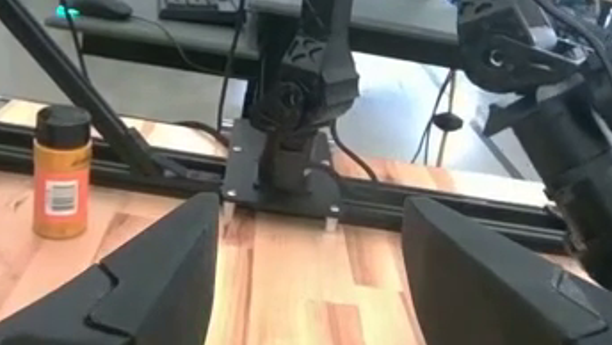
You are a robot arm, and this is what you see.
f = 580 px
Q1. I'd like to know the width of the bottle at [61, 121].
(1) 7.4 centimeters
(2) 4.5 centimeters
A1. 2

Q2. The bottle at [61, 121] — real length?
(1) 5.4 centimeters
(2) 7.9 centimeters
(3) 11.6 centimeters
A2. 3

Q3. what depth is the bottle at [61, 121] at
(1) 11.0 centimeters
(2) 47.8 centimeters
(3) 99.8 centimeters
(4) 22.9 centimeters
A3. 2

